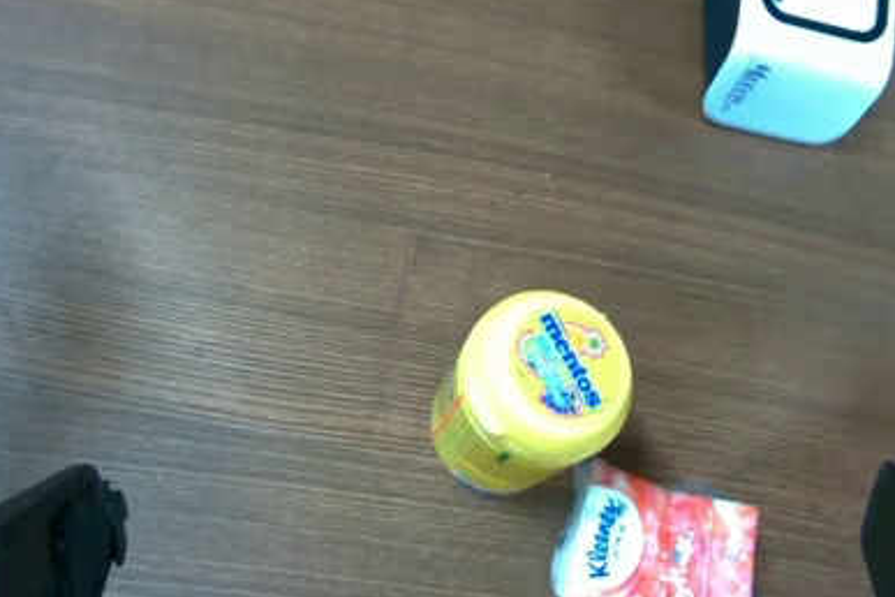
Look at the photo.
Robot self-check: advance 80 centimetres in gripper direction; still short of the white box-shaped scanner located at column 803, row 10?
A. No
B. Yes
A
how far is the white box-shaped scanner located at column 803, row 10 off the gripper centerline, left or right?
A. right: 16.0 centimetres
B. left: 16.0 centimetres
A
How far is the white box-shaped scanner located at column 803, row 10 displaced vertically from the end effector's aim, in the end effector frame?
Up: 1.0 centimetres
